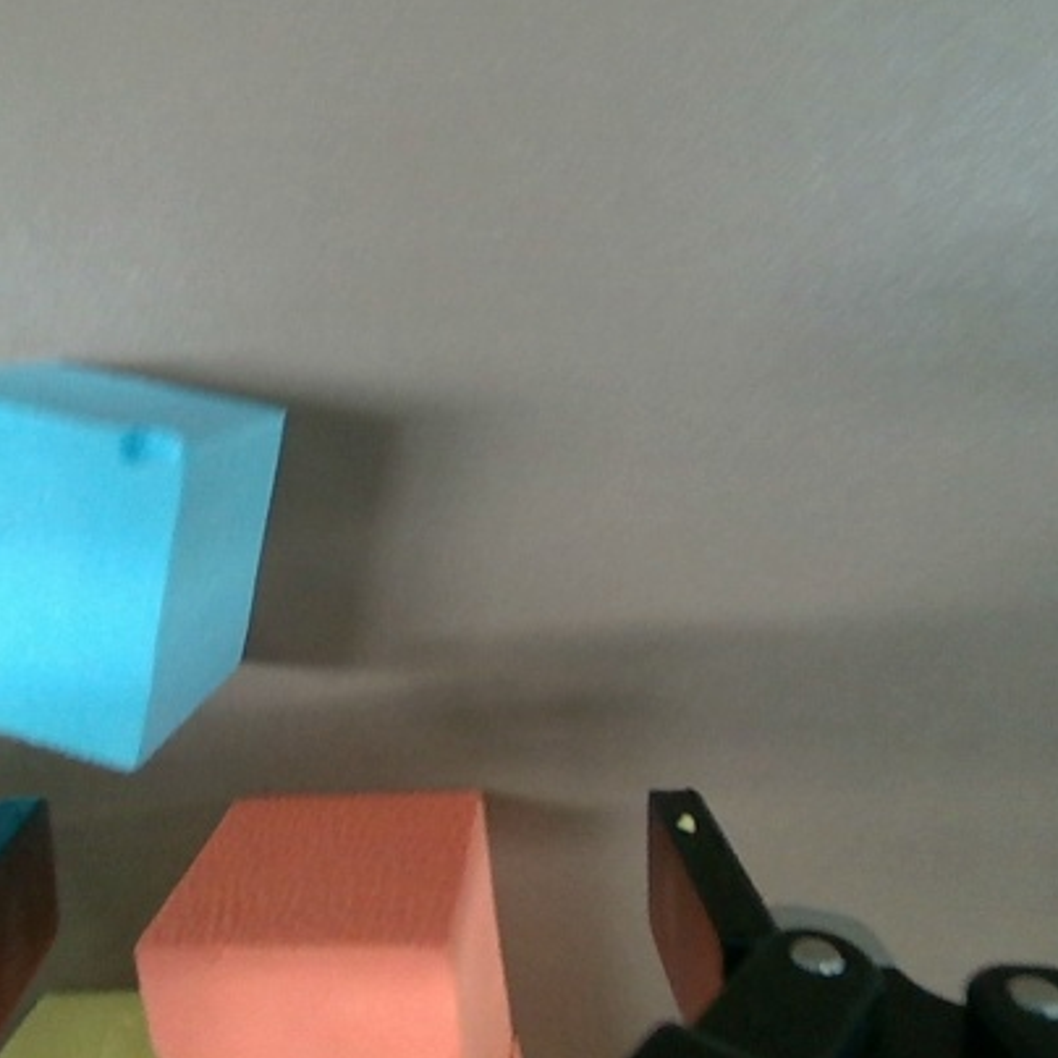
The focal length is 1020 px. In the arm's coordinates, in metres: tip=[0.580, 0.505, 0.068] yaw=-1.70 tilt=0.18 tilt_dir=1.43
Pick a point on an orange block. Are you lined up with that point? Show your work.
Orange block: pixel (328, 930)
Spot straight below the gripper: (425, 667)
Error right in the image ≈ -0.007 m
Error up in the image ≈ -0.029 m
Image right, in the arm's axes = (cos(yaw), sin(yaw)) = (cos(-1.70), sin(-1.70)) = (-0.129, -0.992)
Image up, in the arm's axes = (-sin(yaw), cos(yaw)) = (0.992, -0.129)
Move = error right · image right + error up · image up = -0.007 · (-0.129, -0.992) + (-0.029) · (0.992, -0.129) = (-0.028, 0.011) m
Goal = tip + move = (0.580, 0.505) + (-0.028, 0.011) = (0.552, 0.516) m
Distance to move = √((-0.028)² + 0.011²) = 0.030 m
Lined up (within 0.02 m)? 0.030 ≥ 0.02, so no
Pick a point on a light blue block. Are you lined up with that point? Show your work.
Light blue block: pixel (66, 514)
Spot straight below the gripper: (425, 667)
Error right in the image ≈ -0.052 m
Error up in the image ≈ 0.045 m
Image right, in the arm's axes = (cos(yaw), sin(yaw)) = (cos(-1.70), sin(-1.70)) = (-0.129, -0.992)
Image up, in the arm's axes = (-sin(yaw), cos(yaw)) = (0.992, -0.129)
Move = error right · image right + error up · image up = -0.052 · (-0.129, -0.992) + 0.045 · (0.992, -0.129) = (0.051, 0.046) m
Goal = tip + move = (0.580, 0.505) + (0.051, 0.046) = (0.631, 0.551) m
Distance to move = √(0.051² + 0.046²) = 0.069 m
Lined up (within 0.02 m)? 0.069 ≥ 0.02, so no
